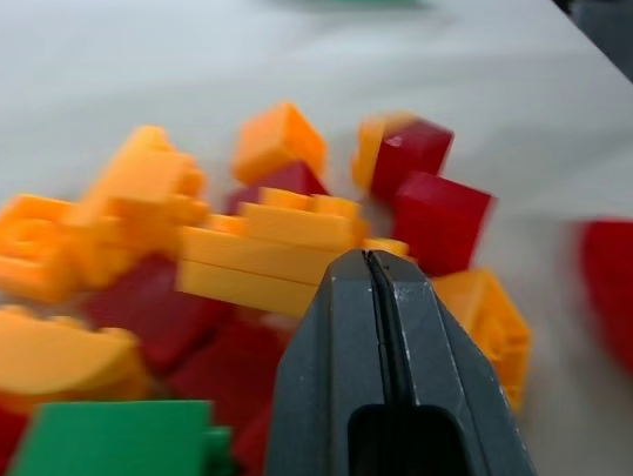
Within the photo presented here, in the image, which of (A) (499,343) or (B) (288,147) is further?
(B) (288,147)

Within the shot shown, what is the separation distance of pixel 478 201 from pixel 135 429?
129 millimetres

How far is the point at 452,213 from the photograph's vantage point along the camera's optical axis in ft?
0.517

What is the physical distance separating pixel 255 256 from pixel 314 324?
62 mm

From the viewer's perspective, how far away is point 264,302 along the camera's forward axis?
127 mm

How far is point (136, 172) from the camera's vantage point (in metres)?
0.170

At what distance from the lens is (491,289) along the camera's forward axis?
0.142 meters

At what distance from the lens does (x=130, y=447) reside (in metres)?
0.086

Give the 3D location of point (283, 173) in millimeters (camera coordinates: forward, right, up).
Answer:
(177, -12, 25)

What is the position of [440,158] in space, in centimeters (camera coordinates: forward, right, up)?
(19.9, 5.4, 3.5)

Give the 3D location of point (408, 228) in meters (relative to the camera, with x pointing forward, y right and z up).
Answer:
(0.167, 0.033, 0.003)

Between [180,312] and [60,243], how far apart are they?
5.4cm

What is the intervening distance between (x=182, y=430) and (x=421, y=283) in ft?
0.175

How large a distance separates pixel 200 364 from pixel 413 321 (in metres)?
0.073

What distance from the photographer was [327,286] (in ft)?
0.247

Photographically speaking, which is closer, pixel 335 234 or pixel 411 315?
pixel 411 315

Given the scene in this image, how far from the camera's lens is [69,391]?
0.106 metres

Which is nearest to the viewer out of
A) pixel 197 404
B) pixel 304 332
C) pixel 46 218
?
pixel 304 332

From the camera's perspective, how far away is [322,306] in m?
0.073

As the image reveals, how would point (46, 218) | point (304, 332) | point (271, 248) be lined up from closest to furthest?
point (304, 332)
point (271, 248)
point (46, 218)

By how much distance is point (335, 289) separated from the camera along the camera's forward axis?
7.3 cm

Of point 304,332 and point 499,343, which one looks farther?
point 499,343

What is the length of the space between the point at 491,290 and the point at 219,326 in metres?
0.083
